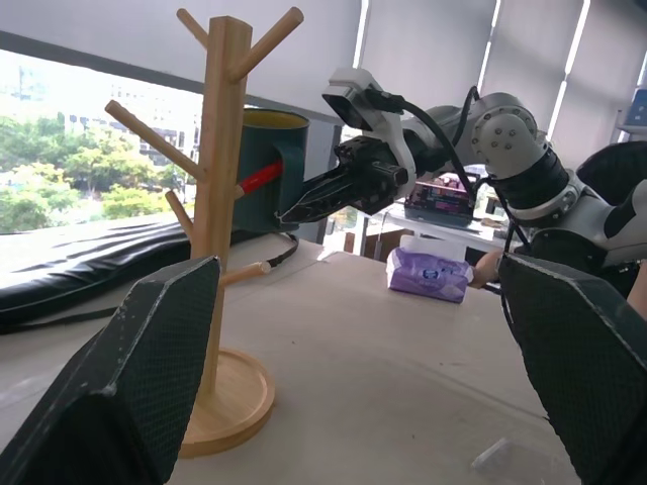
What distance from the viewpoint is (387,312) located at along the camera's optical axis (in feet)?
1.838

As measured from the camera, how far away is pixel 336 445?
29.4 cm

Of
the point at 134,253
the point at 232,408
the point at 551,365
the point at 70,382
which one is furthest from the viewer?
the point at 134,253

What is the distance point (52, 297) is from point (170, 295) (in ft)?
1.447

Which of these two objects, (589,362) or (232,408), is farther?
(232,408)

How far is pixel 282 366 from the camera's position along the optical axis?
384 mm

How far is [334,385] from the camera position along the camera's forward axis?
0.368 metres

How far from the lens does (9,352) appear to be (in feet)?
1.115

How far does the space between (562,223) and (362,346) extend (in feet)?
0.777

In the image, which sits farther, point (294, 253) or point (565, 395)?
point (294, 253)

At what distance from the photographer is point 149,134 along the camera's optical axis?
9.31 inches

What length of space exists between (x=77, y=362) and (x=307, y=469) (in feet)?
0.817

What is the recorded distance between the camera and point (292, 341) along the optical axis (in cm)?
43.5

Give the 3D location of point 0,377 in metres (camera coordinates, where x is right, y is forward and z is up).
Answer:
(-0.254, 0.309, -0.105)

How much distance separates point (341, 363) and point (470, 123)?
26.1 centimetres

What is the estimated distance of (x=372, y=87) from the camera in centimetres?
30.9

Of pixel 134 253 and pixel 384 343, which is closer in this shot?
pixel 384 343

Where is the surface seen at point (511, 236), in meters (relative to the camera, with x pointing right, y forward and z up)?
(0.207, 0.439, 0.008)

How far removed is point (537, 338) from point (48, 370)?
375mm

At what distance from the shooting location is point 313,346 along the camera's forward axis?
0.430 metres

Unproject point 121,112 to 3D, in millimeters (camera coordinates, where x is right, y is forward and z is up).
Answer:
(-115, 225, 75)

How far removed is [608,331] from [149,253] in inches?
22.69

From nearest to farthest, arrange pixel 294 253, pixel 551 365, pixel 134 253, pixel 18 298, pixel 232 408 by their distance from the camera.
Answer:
1. pixel 551 365
2. pixel 232 408
3. pixel 18 298
4. pixel 134 253
5. pixel 294 253
